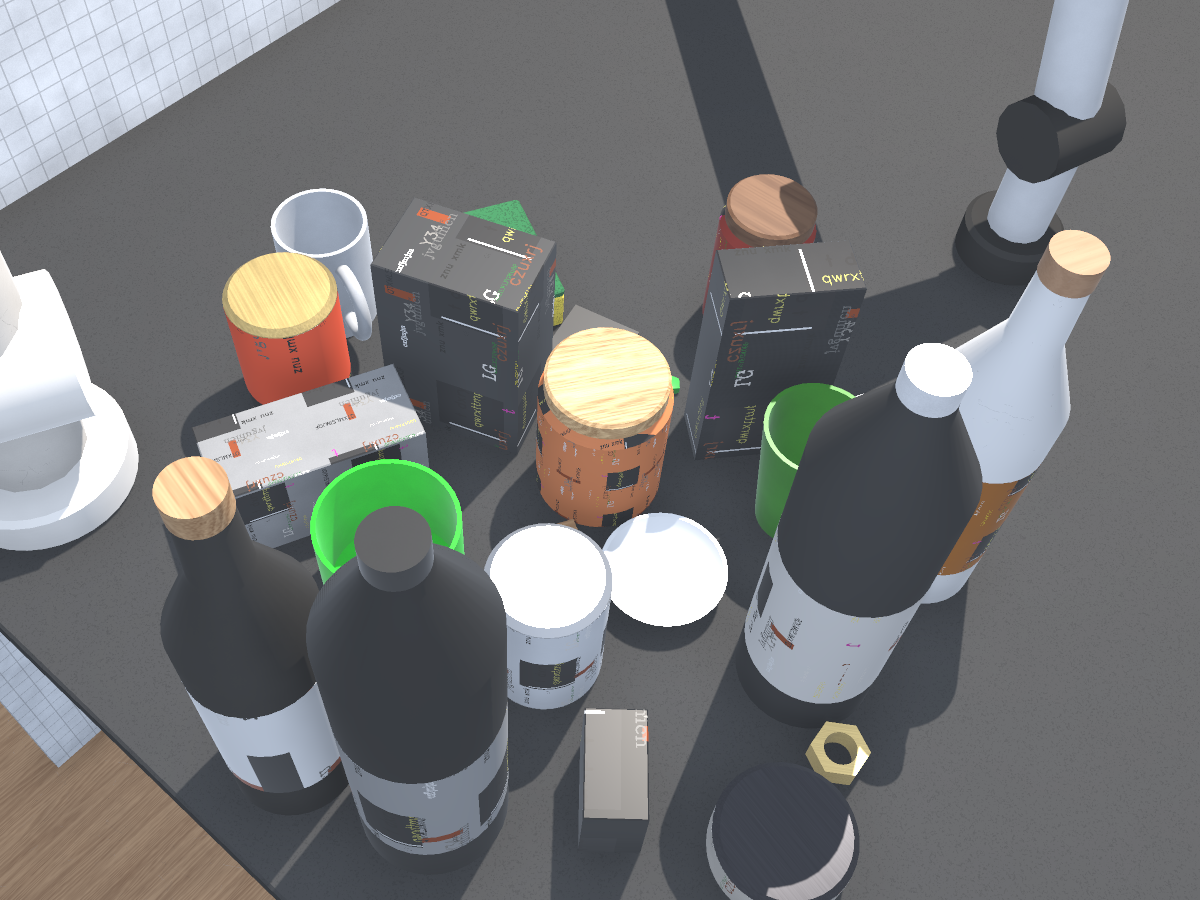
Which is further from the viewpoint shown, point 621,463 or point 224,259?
point 224,259

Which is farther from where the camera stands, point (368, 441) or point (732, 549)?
point (732, 549)

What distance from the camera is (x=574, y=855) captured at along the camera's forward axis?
2.392 feet

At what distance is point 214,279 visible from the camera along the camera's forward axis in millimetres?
959

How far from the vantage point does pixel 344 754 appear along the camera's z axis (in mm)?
599

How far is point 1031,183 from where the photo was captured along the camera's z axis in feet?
3.066

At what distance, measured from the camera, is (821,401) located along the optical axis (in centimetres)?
81.5

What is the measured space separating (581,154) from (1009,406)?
20.08 inches

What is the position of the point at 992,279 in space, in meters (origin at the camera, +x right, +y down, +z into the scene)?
(0.315, -0.137, 0.998)

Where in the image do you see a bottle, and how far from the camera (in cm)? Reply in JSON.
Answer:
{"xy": [245, 645], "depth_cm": 56.7}

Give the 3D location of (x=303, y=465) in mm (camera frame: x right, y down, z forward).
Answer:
(-186, 10, 782)

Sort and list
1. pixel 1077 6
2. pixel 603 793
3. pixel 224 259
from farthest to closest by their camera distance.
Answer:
pixel 224 259 > pixel 1077 6 > pixel 603 793

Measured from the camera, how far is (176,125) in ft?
3.449

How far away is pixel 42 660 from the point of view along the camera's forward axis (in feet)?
2.551

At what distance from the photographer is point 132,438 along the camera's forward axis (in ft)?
2.795

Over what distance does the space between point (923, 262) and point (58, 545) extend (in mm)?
683

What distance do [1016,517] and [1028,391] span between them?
0.785ft

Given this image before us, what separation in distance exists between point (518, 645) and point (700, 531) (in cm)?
18.2
